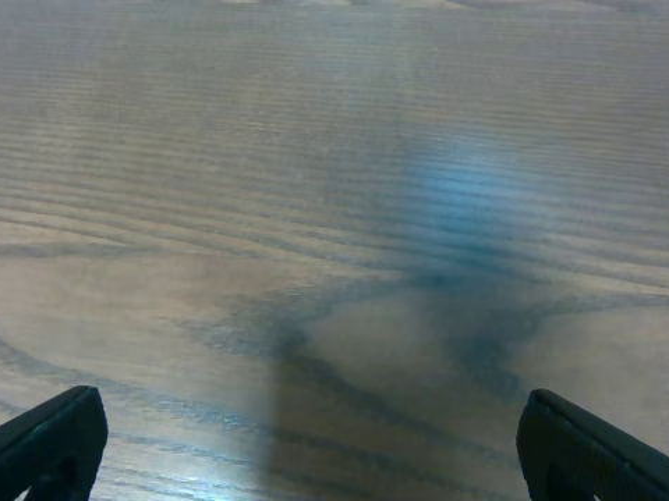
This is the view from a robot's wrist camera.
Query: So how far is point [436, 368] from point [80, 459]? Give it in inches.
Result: Around 5.8 inches.
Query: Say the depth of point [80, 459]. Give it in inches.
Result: Around 3.3 inches.
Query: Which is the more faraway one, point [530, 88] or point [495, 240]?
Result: Point [530, 88].
